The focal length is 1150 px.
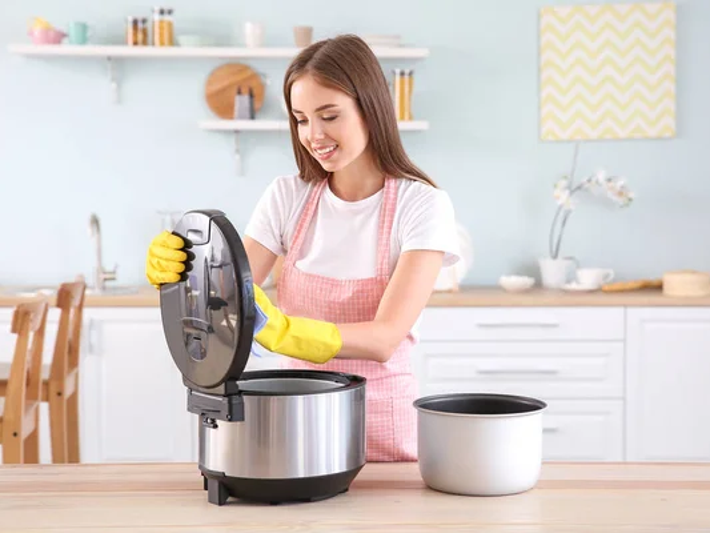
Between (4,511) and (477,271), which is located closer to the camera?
(4,511)

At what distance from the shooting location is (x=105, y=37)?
4628 mm

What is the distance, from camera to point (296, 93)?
2007 millimetres

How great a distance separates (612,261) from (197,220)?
337cm

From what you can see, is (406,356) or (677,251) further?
(677,251)

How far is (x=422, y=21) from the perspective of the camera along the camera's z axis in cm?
465

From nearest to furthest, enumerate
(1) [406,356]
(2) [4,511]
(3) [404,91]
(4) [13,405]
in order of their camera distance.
(2) [4,511]
(1) [406,356]
(4) [13,405]
(3) [404,91]

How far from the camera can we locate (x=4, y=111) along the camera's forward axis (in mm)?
4654

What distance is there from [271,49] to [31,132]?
105cm

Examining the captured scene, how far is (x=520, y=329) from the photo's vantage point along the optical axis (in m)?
4.18

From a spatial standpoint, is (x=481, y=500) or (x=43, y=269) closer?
(x=481, y=500)

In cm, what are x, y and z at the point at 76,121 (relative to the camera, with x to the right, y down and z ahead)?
(-112, -58, 466)

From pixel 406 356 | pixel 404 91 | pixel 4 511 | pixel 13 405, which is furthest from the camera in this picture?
pixel 404 91

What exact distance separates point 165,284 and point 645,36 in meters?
3.42

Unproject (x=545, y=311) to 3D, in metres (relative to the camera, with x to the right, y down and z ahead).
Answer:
(0.69, 0.16, 4.17)

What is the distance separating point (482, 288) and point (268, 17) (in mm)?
1385

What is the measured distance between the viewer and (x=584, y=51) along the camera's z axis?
4.63 m

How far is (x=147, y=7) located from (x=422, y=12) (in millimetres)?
1108

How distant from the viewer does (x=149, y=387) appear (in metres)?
4.20

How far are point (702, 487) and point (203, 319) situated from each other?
78 cm

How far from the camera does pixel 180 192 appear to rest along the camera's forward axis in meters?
4.69

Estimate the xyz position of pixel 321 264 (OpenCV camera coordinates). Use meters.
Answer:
(-0.06, 0.00, 2.16)

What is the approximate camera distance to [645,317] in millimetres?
4173
